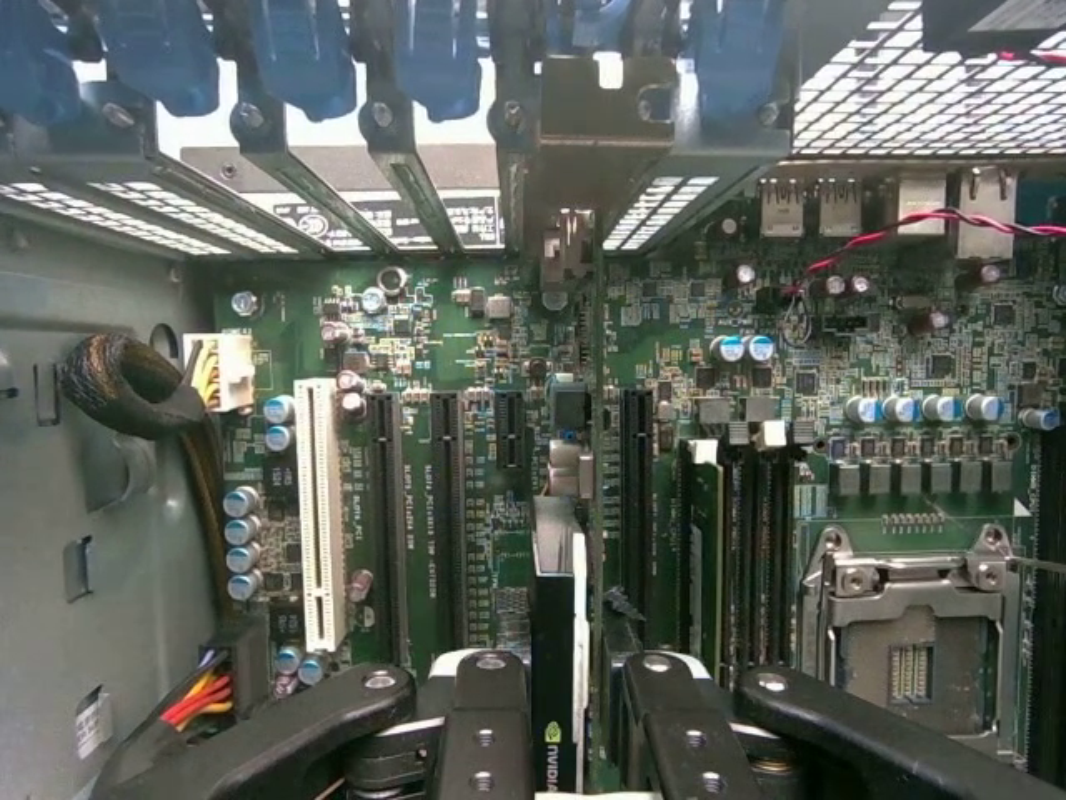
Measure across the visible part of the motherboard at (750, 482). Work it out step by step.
True size: about 27.2 cm
Endpoints: (229, 513), (1040, 465)
Size in the image = sqrt((1040 - 229)^2 + (513 - 465)^2) = 812 px
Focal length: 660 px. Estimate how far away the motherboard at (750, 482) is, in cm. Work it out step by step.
Distance = focal length * true size / size in the image = 660 * 27.2 / 812 = 22.1 cm
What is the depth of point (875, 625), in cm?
22.1
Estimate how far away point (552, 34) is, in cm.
9.6
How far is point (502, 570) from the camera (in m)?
0.219
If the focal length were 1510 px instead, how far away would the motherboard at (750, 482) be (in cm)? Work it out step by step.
Distance = focal length * true size / size in the image = 1510 * 27.2 / 812 = 50.6 cm
